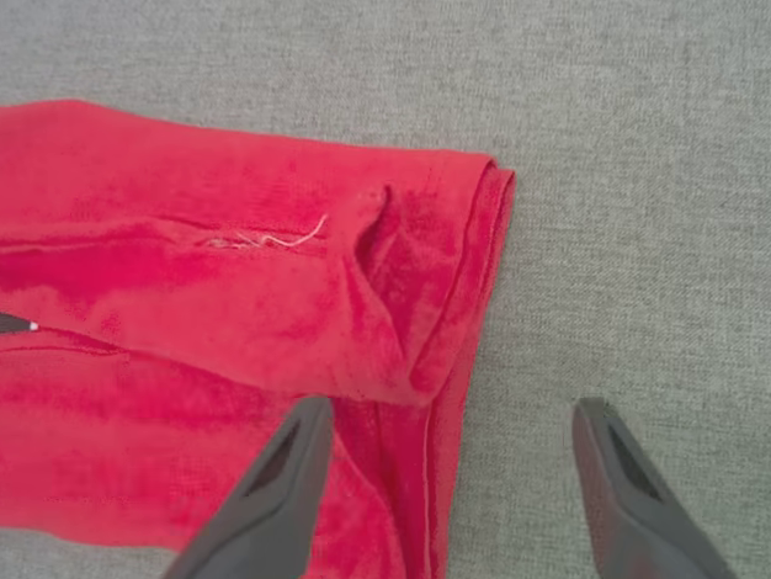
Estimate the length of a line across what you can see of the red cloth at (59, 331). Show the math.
Physical size ≈ 13.6 cm
Opposite edges: (34, 527), (90, 104)
Size in pixels = √((90 - 34)² + (527 - 104)²) = 427 px
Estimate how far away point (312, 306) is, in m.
0.161
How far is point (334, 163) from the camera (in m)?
0.177
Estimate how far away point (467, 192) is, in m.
0.166
